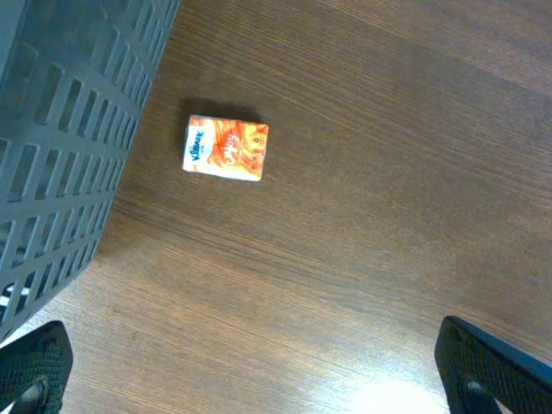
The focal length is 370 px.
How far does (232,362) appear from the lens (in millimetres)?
385

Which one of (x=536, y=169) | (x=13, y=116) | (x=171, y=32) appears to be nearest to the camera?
(x=13, y=116)

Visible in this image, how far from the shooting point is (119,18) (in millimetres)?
202

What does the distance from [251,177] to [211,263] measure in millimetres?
99

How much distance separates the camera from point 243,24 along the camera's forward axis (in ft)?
1.208

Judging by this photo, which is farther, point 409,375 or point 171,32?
point 409,375

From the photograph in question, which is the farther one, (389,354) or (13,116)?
(389,354)

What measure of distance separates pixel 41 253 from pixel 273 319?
0.238m

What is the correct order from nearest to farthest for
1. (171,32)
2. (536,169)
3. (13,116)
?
1. (13,116)
2. (171,32)
3. (536,169)

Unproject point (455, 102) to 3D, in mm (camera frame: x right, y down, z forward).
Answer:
(181, -105, 386)

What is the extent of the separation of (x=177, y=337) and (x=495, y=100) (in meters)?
0.404

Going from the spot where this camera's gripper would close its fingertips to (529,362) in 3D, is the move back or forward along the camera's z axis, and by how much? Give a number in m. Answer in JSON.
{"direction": "back", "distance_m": 0.023}

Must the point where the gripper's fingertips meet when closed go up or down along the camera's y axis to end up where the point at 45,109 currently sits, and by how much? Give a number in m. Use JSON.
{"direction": "up", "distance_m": 0.077}

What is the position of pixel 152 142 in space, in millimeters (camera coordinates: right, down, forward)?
(-124, -65, 368)

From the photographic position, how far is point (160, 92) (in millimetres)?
365

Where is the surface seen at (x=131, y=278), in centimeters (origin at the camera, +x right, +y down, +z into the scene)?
(-14.8, 7.4, 37.3)

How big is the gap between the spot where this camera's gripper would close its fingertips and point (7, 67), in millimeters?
101

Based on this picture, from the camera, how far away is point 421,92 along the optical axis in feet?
1.256

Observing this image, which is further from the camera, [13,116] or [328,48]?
[328,48]

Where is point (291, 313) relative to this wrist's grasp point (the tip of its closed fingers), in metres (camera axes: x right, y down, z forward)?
(0.022, 0.076, 0.291)

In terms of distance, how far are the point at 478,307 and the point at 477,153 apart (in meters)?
0.160

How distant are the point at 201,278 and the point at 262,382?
0.126 m

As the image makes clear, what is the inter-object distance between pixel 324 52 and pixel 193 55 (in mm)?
130

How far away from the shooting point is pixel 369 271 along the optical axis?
1.276ft

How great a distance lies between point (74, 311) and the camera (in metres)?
0.371

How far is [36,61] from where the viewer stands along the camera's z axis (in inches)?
5.51

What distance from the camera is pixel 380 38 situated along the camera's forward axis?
37.8 cm
